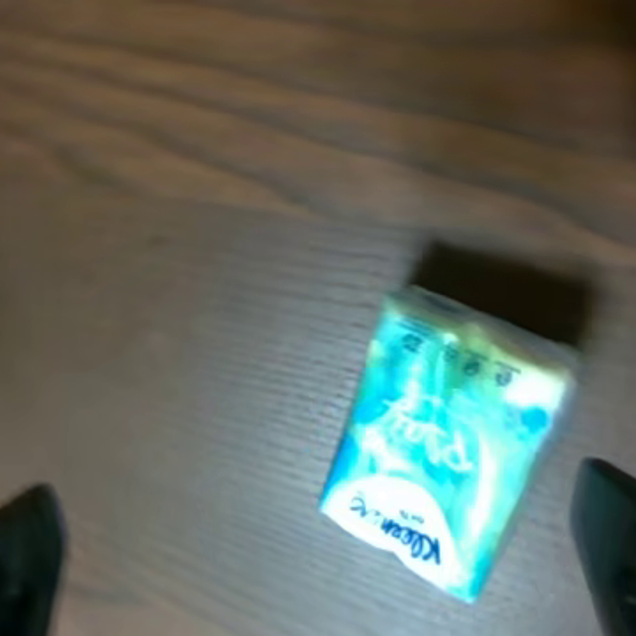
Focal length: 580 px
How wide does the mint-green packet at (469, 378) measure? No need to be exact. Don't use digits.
Two inches.
